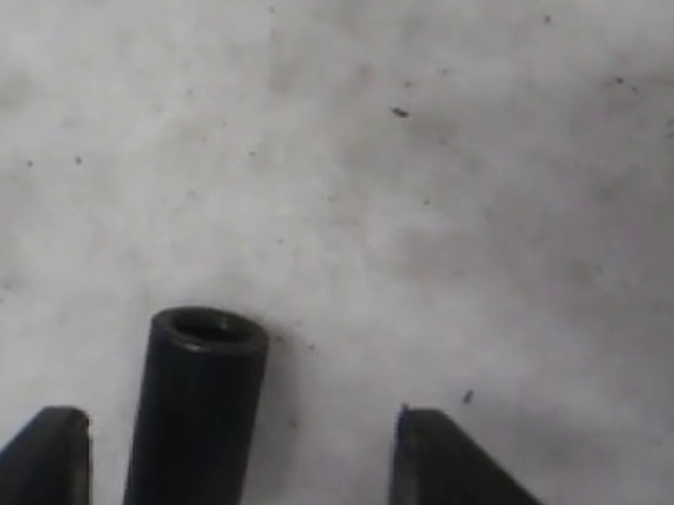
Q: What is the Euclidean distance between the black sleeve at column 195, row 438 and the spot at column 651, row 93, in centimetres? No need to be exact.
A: That's roughly 8 centimetres.
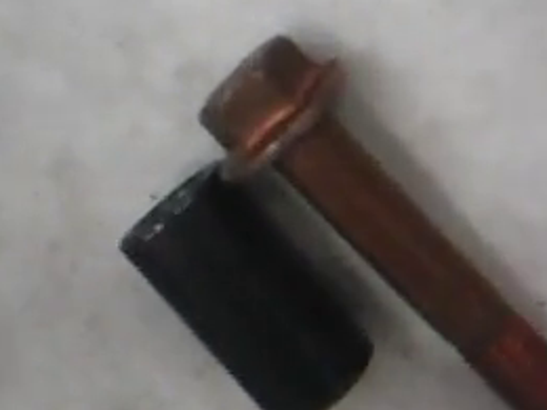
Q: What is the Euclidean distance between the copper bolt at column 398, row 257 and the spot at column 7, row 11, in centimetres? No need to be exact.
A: That's roughly 6 centimetres.
